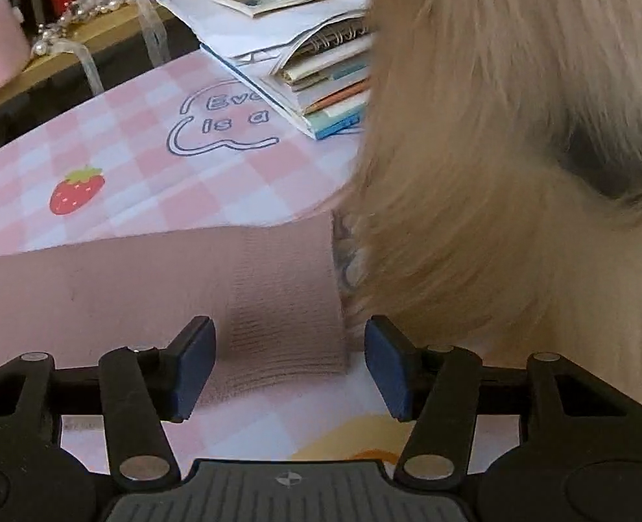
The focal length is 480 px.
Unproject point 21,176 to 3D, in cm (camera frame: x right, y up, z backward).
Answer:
(-20.1, 5.3, -27.9)

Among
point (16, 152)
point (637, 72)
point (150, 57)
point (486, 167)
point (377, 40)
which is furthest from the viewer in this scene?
point (150, 57)

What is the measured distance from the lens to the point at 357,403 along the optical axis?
157 millimetres

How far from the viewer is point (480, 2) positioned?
139mm

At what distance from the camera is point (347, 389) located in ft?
0.527

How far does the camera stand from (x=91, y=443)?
0.156m

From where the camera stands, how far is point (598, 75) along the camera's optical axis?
4.72 inches

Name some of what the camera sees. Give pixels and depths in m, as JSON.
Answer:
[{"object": "fluffy tan pet", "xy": [594, 72], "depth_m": 0.120}, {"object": "mauve ribbed cuff", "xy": [286, 319], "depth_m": 0.182}]

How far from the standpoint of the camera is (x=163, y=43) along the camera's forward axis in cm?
35.3

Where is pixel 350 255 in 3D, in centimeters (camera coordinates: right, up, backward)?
(1.2, 0.2, -19.9)

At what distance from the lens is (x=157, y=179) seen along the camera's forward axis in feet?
0.822

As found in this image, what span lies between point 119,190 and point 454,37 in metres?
0.190

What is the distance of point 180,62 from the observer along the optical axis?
1.131 ft

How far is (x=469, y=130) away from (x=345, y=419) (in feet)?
0.375

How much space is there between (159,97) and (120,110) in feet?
0.100

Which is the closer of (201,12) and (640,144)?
(640,144)

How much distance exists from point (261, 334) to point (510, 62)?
0.131 metres
